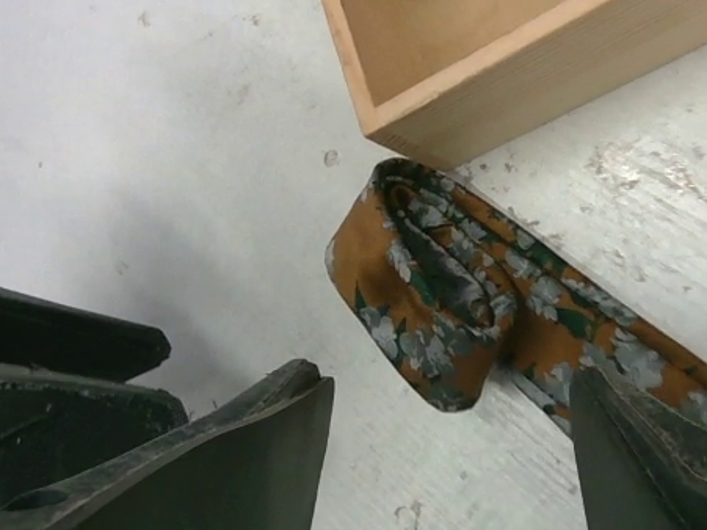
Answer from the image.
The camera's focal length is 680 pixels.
Give the 3D distance separating the point at 88,328 and the point at 659,411. Roughly 22.8 centimetres
depth from camera for the point at 693,127 Roughly 20.1 centimetres
Distance of the point at 88,328 from the lens? Roughly 27.6 centimetres
Is it the case that the point at 659,411 is closer to the camera than the point at 301,369? Return a boolean. True
